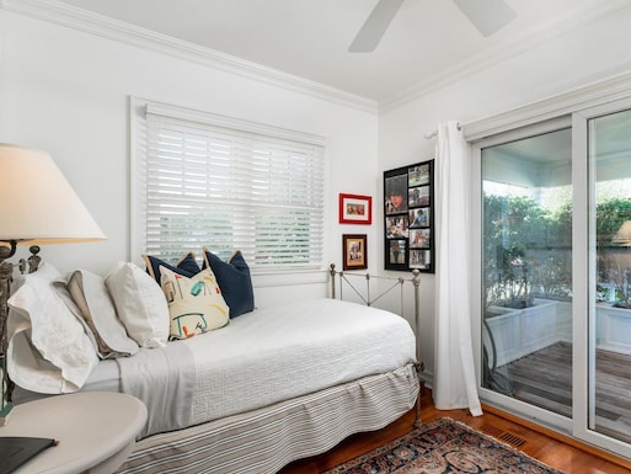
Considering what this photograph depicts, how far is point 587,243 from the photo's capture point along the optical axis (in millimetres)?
2085

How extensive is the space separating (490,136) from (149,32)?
2.48m

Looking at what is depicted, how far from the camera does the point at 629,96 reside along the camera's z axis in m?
1.89

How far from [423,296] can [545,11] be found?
7.02ft

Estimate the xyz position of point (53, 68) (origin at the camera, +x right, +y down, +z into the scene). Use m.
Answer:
(-1.55, -1.00, 2.25)

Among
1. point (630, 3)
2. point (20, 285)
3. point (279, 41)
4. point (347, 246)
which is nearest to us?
point (20, 285)

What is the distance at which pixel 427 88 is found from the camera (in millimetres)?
3055

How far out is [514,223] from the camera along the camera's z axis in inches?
101

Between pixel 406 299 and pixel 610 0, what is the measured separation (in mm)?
2431

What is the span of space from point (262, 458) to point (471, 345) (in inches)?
68.1

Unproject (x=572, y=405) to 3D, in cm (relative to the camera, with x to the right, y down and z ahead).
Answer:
(161, 106, 215)

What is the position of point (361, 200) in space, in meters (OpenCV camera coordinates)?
(0.45, -0.35, 3.48)

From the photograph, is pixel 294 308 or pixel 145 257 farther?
pixel 294 308

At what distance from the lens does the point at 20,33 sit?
2.16 m

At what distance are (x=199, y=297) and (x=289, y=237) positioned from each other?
1.09 metres

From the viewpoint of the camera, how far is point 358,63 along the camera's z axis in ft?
9.22

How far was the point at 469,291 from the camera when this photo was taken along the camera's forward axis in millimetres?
2719

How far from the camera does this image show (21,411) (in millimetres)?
1188

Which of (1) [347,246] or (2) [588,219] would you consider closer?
(2) [588,219]

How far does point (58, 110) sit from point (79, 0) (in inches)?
24.8

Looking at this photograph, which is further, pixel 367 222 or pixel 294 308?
pixel 367 222

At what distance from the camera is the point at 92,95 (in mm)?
2348

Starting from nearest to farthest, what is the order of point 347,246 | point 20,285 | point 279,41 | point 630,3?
point 20,285, point 630,3, point 279,41, point 347,246
